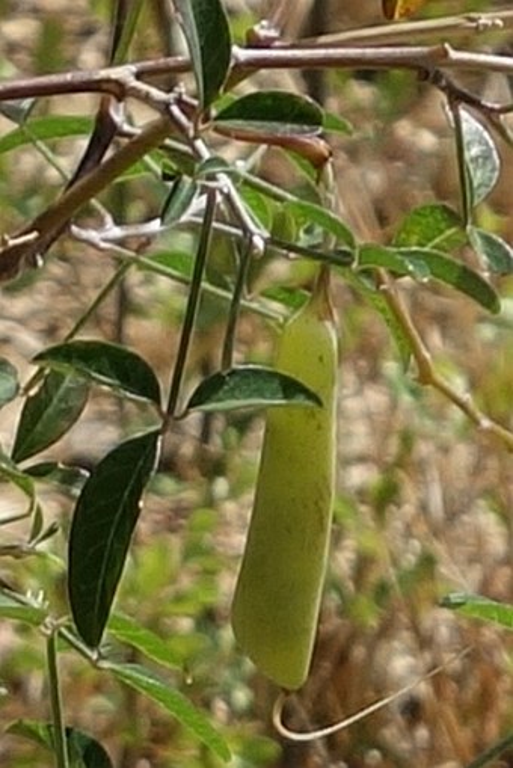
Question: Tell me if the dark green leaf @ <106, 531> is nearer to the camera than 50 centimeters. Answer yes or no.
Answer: Yes.

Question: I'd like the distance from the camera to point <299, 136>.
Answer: 28.1 centimeters.

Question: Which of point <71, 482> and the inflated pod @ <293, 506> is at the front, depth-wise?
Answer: The inflated pod @ <293, 506> sits closer.

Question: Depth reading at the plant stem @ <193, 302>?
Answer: The depth is 27.0 centimeters.

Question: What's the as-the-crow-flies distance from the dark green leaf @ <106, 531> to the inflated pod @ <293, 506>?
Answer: Somewhere around 2.3 centimeters.

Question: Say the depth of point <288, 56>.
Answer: It's about 27.0 centimeters away.

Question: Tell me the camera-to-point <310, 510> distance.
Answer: The depth is 28.1 centimeters.

